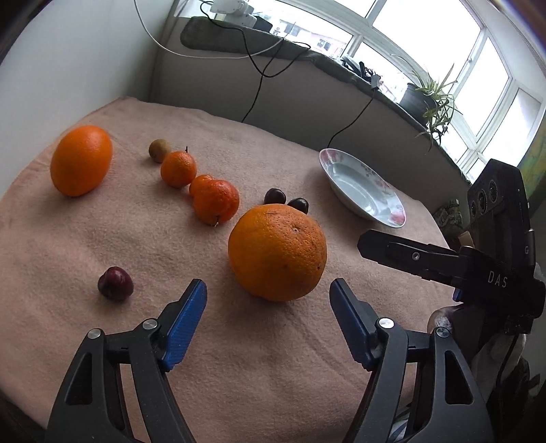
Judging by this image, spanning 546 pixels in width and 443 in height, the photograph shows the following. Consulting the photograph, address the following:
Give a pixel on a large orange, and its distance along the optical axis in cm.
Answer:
(277, 252), 12.4 cm

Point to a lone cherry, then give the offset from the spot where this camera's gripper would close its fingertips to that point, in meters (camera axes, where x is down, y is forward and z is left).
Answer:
(115,283), offset (0.000, -0.031, 0.093)

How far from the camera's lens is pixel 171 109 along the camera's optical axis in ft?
0.977

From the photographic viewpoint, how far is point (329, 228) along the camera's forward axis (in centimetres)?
24.7

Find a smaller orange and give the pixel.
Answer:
[81, 159]

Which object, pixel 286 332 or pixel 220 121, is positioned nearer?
pixel 286 332

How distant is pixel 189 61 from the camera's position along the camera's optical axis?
34.7 centimetres

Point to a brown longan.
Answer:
(159, 150)

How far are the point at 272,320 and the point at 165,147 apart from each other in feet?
0.671

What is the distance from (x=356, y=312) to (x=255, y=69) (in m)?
0.496

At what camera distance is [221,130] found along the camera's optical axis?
302 millimetres

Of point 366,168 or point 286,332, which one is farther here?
point 366,168

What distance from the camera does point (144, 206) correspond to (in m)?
0.165

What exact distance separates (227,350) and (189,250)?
3.19 inches

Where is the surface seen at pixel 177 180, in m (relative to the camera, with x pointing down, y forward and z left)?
(-0.045, 0.184, 0.087)

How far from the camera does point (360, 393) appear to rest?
0.121m

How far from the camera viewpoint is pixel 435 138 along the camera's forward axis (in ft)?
1.640

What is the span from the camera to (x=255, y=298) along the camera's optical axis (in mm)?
152

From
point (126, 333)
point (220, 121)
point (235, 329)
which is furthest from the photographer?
point (220, 121)

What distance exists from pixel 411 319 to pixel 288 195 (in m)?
0.222

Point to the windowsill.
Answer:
(227, 41)

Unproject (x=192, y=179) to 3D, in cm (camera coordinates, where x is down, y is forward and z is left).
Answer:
(-4.7, 19.5, 7.5)
